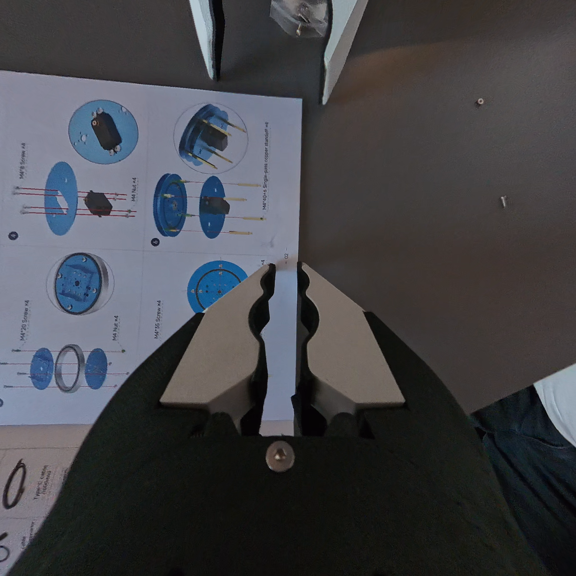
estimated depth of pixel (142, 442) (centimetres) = 5.6
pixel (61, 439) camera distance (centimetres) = 14.2
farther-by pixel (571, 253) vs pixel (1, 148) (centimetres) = 3.2
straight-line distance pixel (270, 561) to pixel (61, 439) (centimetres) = 17.3
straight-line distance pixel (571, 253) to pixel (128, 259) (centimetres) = 30.5
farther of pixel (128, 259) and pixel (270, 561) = pixel (128, 259)
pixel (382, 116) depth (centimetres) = 16.6
